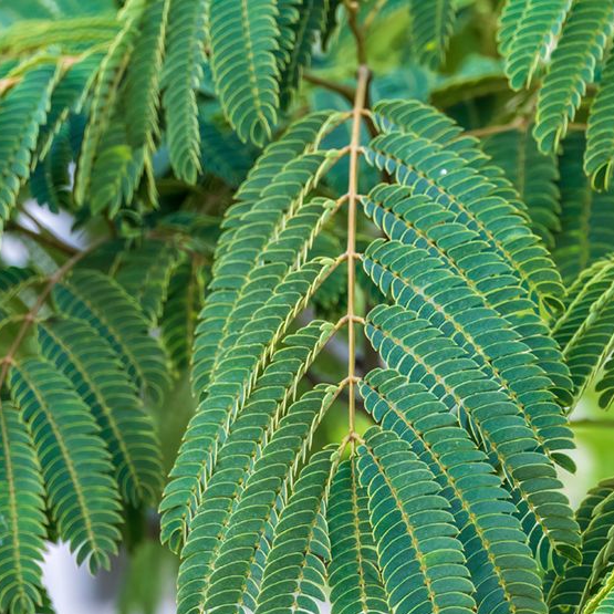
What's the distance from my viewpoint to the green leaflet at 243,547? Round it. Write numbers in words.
Fifty-five centimetres

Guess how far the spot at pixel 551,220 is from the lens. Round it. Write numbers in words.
Sixty-eight centimetres

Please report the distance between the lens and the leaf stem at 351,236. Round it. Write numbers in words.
Fifty-nine centimetres

